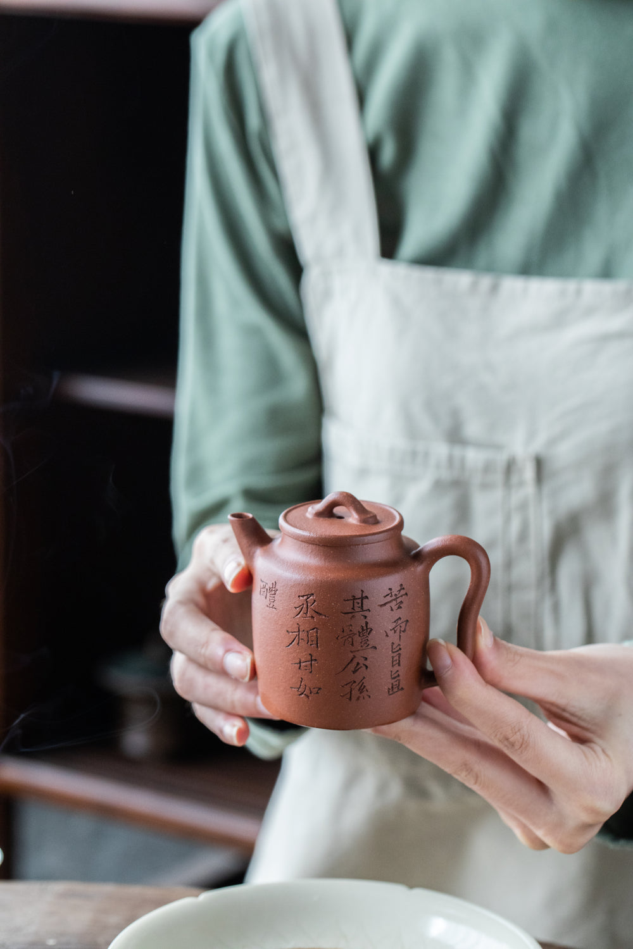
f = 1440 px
Find the difference in distance from the camera, pixel (252, 120) versus the teapot lid located at (340, 521). Measure in inches. Round it. 8 in.
camera to the teapot handle located at (473, 588) distance pls
Measure in inches. Round it. 24 in.
Estimate how far from the lens the red clay teapot located at (346, 611) is. Measure in inches. Round it. 23 in.
Which of pixel (271, 679) and pixel (459, 191) is the camera farther from? Pixel (459, 191).
